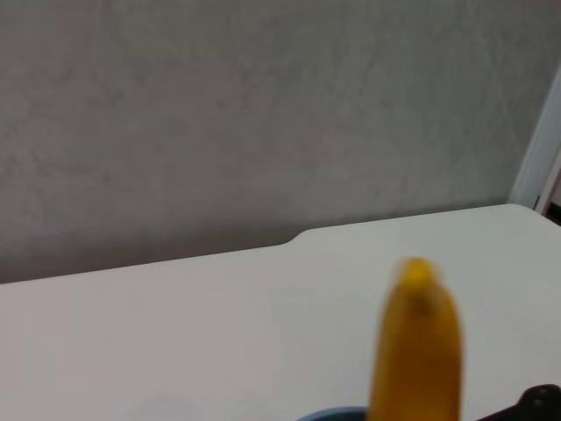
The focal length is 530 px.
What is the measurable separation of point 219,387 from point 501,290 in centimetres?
33.2

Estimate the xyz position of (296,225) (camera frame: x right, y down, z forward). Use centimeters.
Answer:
(2.7, 1.6, 64.7)

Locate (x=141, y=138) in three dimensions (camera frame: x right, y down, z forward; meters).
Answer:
(-0.126, -0.071, 0.508)

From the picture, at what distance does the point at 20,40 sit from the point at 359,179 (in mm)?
389

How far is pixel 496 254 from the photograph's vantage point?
64.3 cm

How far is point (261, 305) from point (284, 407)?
4.67 inches

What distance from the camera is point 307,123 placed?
57.5 centimetres

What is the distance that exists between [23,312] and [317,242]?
315 millimetres

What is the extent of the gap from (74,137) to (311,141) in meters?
0.245

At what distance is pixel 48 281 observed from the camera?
0.499 meters

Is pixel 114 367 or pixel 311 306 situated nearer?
pixel 114 367

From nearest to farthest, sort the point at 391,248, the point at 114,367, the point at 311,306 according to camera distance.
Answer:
the point at 114,367, the point at 311,306, the point at 391,248

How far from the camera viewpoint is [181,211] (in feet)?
1.868

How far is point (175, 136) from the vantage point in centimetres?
52.1

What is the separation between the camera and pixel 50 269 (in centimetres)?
54.4

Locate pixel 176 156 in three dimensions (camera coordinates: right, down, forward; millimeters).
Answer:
(-98, -56, 533)

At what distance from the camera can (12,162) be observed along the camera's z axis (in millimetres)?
472

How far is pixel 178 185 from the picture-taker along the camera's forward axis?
0.550m

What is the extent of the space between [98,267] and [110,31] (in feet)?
0.800

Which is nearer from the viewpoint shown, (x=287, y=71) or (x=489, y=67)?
(x=287, y=71)

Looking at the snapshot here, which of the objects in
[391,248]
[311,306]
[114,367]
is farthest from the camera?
[391,248]

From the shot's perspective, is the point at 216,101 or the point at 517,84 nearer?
the point at 216,101

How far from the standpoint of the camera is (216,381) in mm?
417
